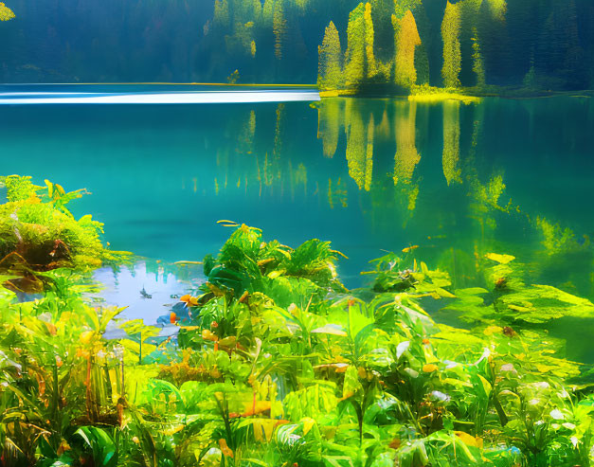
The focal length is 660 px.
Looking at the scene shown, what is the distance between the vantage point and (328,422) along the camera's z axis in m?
3.49

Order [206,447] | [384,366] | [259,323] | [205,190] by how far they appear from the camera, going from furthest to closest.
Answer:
[205,190]
[259,323]
[384,366]
[206,447]

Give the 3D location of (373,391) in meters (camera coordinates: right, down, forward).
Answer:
(0.43, 0.91, 4.08)

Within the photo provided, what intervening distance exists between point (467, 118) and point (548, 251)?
28.8 meters

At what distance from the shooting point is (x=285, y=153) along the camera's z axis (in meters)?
20.6

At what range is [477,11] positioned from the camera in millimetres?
62065

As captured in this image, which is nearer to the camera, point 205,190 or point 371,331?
point 371,331

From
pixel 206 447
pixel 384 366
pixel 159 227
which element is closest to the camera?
pixel 206 447

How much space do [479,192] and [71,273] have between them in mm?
9926

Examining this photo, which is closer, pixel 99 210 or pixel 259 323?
pixel 259 323

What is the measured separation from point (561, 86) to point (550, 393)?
61.9m

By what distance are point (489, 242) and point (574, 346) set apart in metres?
3.88

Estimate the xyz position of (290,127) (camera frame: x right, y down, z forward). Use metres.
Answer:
(-0.34, -4.86, 30.15)

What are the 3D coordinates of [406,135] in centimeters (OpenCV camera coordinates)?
(432, -396, 2725)

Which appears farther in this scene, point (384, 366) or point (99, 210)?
point (99, 210)

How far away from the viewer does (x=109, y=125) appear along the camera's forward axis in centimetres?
3001

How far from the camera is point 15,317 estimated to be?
4484 mm

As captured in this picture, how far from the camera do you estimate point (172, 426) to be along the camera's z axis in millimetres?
3127

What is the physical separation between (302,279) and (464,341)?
72.3 inches

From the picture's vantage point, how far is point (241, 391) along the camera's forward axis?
374 cm

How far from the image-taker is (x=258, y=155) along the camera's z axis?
20068mm

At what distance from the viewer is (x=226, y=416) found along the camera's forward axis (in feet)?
10.4

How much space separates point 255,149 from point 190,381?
59.3ft
